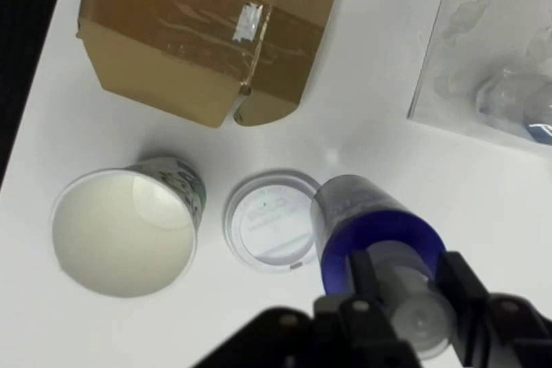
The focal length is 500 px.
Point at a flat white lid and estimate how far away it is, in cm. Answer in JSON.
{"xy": [274, 221], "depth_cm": 40.5}
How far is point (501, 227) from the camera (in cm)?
42.5
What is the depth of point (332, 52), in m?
0.376
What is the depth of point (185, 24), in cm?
32.0
